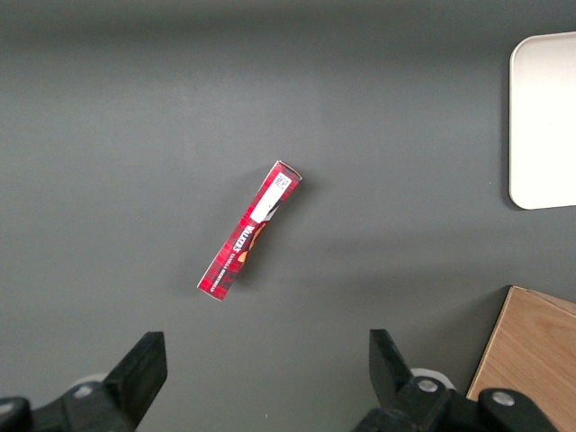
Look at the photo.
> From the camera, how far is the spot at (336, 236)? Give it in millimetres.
583mm.
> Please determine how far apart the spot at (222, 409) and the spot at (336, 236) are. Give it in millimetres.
376mm.
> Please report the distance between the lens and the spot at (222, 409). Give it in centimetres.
62.7cm.
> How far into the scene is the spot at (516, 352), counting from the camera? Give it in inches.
21.4in.
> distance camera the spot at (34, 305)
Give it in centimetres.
59.3cm.
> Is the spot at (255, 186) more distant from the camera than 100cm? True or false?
False.
